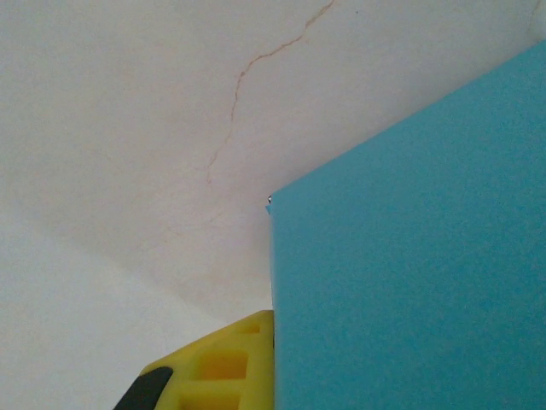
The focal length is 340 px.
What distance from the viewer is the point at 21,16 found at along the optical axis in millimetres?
193

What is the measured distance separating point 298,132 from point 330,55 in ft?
0.150

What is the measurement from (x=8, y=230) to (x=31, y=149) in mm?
51

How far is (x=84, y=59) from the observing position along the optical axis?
0.631 feet

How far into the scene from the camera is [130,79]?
19.1 centimetres

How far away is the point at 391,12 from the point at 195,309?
7.83 inches

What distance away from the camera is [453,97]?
17.6cm

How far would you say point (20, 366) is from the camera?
20.5 centimetres

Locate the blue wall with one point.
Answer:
(409, 257)

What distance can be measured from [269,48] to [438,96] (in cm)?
9.6

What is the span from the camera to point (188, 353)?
0.225 feet

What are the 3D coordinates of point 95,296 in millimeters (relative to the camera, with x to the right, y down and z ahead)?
(-106, 55, 200)

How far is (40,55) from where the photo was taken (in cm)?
19.4

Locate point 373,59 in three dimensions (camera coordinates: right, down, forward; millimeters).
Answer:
(54, -79, 182)

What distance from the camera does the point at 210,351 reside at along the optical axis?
7.0 cm
